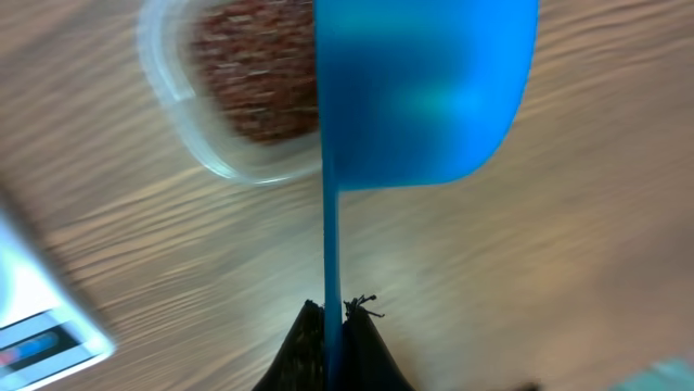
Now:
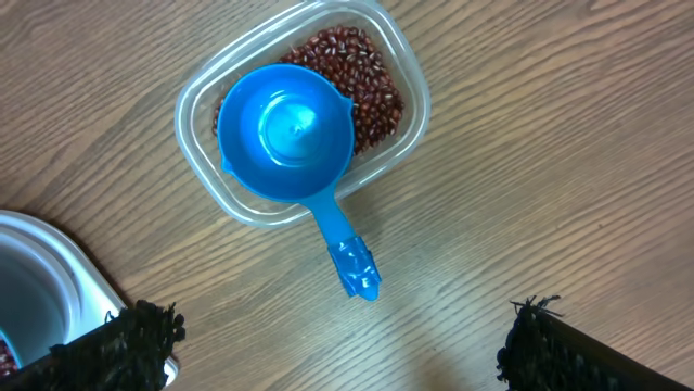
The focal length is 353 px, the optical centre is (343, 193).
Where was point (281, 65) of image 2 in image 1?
out of view
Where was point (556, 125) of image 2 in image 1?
[568, 111]
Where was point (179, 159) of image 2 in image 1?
[139, 90]
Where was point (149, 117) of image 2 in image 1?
[99, 29]
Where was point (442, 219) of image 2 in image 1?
[438, 198]
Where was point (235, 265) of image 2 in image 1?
[197, 228]
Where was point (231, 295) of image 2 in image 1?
[189, 262]
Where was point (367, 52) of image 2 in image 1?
out of view
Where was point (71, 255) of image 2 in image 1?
out of view
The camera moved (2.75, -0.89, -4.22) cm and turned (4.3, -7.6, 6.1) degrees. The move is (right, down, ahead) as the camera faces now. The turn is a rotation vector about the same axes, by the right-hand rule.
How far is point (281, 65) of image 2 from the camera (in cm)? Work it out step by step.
In image 1: out of view, so can't triangulate
Estimated depth ≈ 21.1 cm
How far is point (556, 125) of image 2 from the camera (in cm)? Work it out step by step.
In image 1: (568, 111)
Lens distortion: small
Without the rotation = (568, 111) rotated by (-4.3, 7.6, -6.1) degrees = (625, 104)
Disparity in x = 625 − 556 = 69 px
Pixels from centre = 625 − 343 = 282 px
Depth = (focal length × move right − pixels from centre × move ahead) / disparity = (353 × 2.75 − 282 × (-4.22)) / 69 = (970.75 − (-1190.04)) / 69 = 2160.79 / 69 = 31.3 cm
